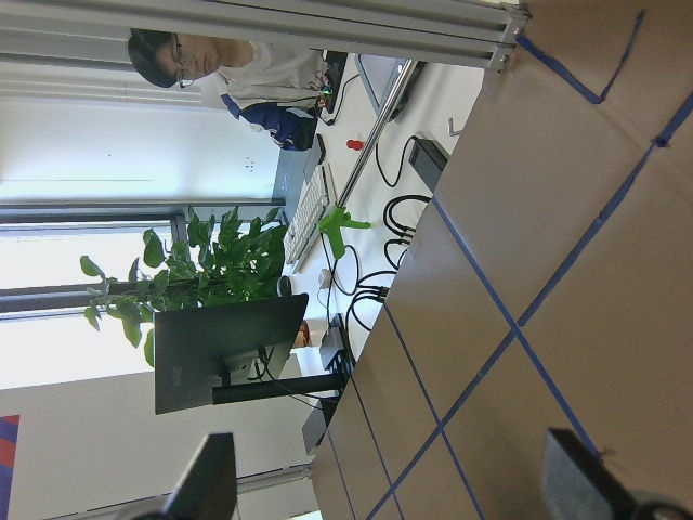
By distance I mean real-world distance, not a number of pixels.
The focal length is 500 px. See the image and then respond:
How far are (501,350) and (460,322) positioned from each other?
0.280 feet

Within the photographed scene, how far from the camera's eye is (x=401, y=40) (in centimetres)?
50.3

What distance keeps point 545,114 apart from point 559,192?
0.274 ft

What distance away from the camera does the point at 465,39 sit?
525mm

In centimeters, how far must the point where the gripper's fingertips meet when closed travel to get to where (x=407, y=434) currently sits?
72.3

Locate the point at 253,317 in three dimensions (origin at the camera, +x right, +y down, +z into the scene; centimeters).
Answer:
(-20.4, 12.4, 108.1)

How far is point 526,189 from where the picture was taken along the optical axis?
0.55 meters

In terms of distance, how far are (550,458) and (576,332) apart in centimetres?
40.0

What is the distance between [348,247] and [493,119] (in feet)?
2.17

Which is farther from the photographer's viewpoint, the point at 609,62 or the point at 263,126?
the point at 263,126

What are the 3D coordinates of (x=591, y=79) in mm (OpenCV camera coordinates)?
(226, -168, 468)

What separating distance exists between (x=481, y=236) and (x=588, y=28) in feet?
0.84

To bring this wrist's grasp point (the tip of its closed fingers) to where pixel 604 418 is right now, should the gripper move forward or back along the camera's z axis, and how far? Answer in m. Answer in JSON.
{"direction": "forward", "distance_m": 0.315}

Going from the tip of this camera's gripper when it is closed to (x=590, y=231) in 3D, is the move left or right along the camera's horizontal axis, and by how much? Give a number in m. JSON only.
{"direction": "right", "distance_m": 0.218}

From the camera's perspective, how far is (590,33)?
465mm

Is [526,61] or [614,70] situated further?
[526,61]

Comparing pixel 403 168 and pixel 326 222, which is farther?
pixel 326 222

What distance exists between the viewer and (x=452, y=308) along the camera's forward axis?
699 millimetres

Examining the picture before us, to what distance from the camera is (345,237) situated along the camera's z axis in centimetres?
123.2

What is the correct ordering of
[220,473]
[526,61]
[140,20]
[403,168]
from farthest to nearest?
[403,168]
[526,61]
[140,20]
[220,473]

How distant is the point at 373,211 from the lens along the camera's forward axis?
1.08 metres

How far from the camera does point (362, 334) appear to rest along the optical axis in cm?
111.5

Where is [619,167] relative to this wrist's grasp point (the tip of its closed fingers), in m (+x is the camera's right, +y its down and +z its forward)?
(0.229, -0.140, 0.286)

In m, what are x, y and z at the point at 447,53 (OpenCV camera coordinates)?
(0.104, -0.217, 0.530)

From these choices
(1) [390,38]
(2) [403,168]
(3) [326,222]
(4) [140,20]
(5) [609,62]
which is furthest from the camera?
(3) [326,222]

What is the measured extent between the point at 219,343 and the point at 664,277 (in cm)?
90.1

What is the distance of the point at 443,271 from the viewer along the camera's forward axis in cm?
71.4
